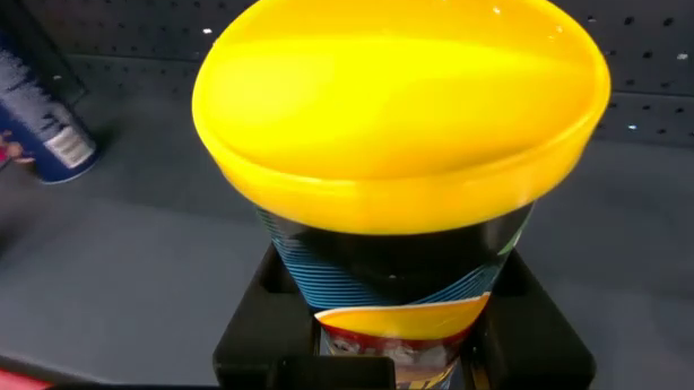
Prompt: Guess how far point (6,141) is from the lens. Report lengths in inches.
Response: 12.5

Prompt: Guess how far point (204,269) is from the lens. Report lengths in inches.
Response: 11.1

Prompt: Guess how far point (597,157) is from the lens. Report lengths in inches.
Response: 13.1

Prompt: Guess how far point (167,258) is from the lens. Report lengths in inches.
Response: 11.5

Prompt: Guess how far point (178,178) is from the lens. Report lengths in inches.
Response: 13.8

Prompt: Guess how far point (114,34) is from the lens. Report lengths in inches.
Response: 15.1

